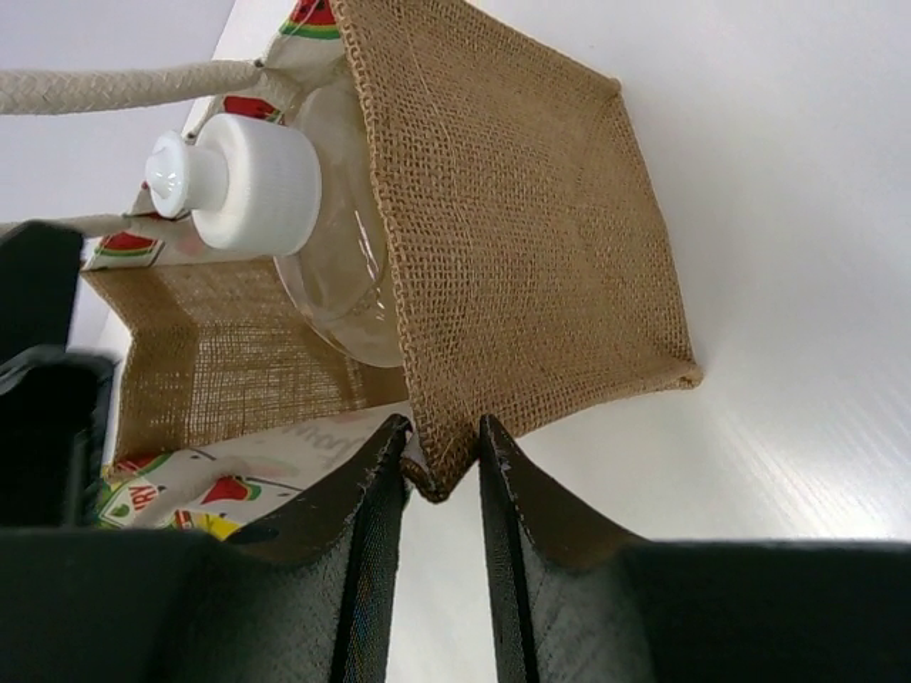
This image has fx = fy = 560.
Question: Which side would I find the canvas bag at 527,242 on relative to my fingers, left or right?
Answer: Easy: right.

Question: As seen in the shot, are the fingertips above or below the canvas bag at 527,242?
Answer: The fingertips appear below the canvas bag at 527,242 in the shot.

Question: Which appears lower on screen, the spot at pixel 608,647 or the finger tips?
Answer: In the image, the spot at pixel 608,647 appears lower than the finger tips.

